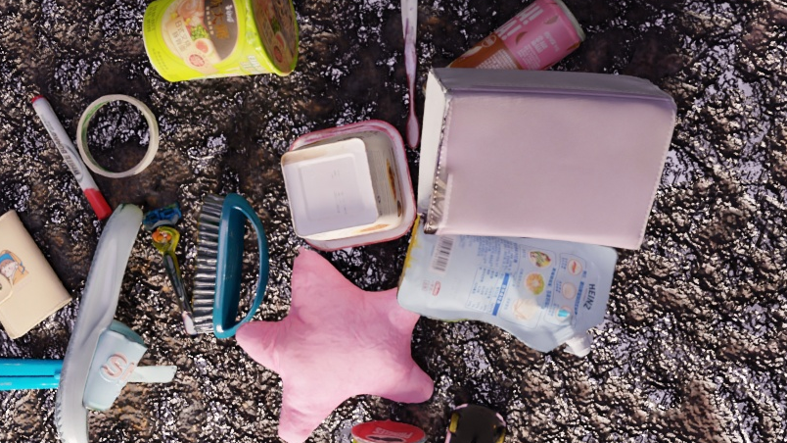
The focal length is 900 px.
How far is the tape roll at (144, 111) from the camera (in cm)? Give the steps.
Opposite edges: (117, 93), (117, 178)
Actual size across the line of sight ≈ 8.7 cm
Apparent size = 178 - 93 = 85 px
Depth = focal length × actual size / apparent size = 900 × 8.7 / 85 = 92.1 cm
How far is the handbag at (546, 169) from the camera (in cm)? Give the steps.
Opposite edges: (418, 159), (666, 157)
Actual size across the line of sight ≈ 21.5 cm
Apparent size = √((666 - 418)² + (159 - 157)²) = 248 px
Depth = focal length × actual size / apparent size = 900 × 21.5 / 248 = 78.0 cm
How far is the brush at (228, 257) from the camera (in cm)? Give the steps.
Opposite edges: (237, 193), (224, 338)
Actual size across the line of sight ≈ 14.3 cm
Apparent size = √((237 - 224)² + (338 - 193)²) = 146 px
Depth = focal length × actual size / apparent size = 900 × 14.3 / 146 = 88.2 cm
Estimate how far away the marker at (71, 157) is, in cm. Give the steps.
Opposite edges: (35, 95), (107, 218)
Actual size across the line of sight ≈ 14.8 cm
Apparent size = √((107 - 35)² + (218 - 95)²) = 143 px
Depth = focal length × actual size / apparent size = 900 × 14.8 / 143 = 93.1 cm
